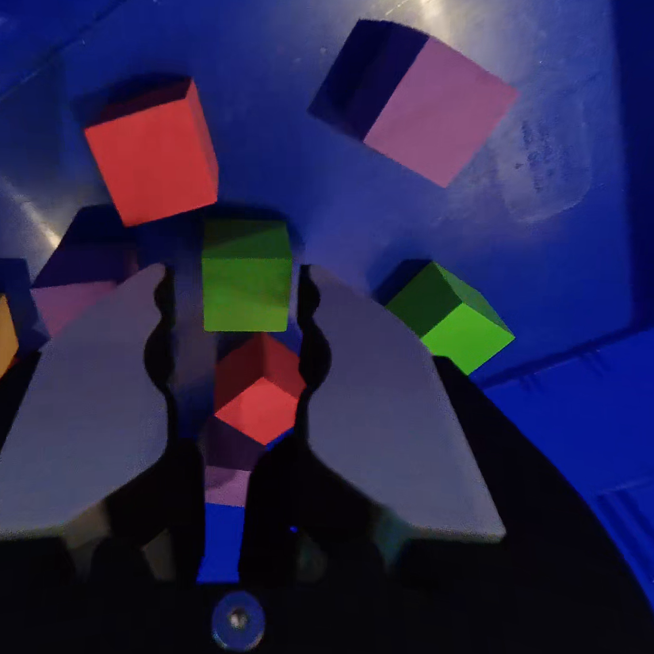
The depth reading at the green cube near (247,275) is 124 millimetres.
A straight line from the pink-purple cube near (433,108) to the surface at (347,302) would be 47 millimetres long.
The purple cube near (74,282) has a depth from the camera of 117 millimetres.
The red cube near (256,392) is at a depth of 153 millimetres.
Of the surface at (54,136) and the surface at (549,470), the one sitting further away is the surface at (54,136).
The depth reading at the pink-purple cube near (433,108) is 107 millimetres.
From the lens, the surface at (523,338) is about 194 millimetres away.
